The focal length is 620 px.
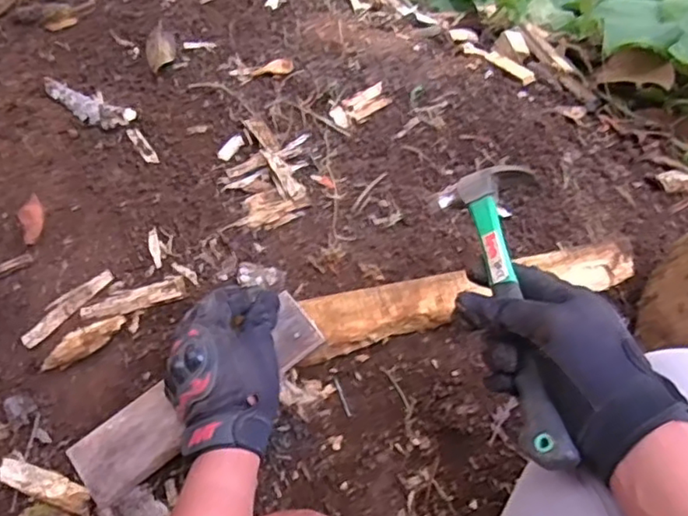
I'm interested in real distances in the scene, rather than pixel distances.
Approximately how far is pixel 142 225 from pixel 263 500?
0.307 m

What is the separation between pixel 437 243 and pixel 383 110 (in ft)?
0.710

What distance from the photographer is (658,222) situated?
726 mm

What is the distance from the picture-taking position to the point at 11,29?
81.0 cm

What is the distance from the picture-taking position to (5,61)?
78.4 cm

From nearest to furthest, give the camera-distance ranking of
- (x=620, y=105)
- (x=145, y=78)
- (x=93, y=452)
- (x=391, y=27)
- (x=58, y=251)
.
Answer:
(x=93, y=452) → (x=58, y=251) → (x=145, y=78) → (x=620, y=105) → (x=391, y=27)

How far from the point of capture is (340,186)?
71.1 centimetres

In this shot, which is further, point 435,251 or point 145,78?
point 145,78

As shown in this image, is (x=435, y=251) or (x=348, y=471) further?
(x=435, y=251)

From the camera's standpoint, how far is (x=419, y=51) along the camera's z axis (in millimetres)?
977

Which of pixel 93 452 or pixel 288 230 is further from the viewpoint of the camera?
pixel 288 230

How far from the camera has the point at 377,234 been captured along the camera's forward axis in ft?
2.220

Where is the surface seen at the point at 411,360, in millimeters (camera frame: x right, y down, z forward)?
(66, 101, 611)

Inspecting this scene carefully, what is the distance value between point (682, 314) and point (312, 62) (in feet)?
1.744

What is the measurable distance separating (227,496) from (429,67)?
0.680m

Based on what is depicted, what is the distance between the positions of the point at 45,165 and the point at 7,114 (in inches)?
3.84

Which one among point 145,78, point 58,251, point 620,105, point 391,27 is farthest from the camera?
point 391,27

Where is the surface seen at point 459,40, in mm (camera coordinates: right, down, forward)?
(190, -357, 1021)

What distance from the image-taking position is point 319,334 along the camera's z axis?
1.900ft

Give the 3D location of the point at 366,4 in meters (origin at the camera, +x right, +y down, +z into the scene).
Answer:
(0.041, -0.450, 1.101)

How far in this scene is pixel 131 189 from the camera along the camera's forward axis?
68.4 cm

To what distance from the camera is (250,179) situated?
697 mm

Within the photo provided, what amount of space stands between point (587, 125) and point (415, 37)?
32.3 cm
